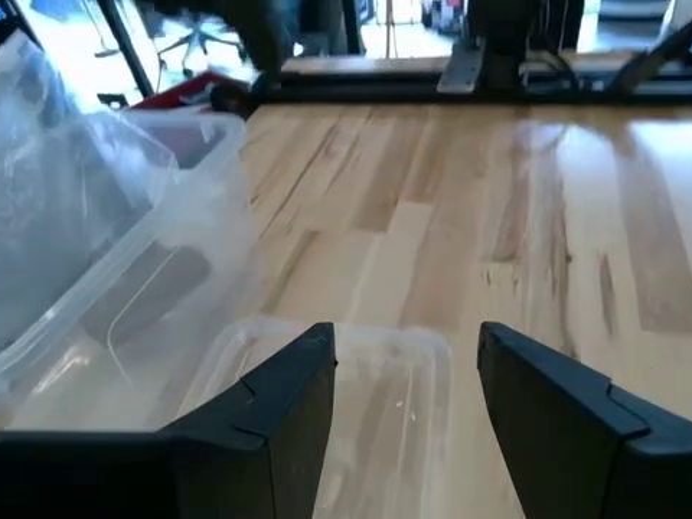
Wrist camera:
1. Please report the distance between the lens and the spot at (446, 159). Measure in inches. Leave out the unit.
21.6
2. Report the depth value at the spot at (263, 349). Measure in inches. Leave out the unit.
15.3
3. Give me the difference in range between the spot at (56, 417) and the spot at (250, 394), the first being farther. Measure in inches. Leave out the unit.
11.9
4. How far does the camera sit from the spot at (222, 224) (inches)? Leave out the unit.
15.6
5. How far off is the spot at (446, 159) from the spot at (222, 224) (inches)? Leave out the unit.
11.2
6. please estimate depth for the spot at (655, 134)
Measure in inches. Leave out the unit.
20.6
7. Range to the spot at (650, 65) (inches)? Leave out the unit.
21.5
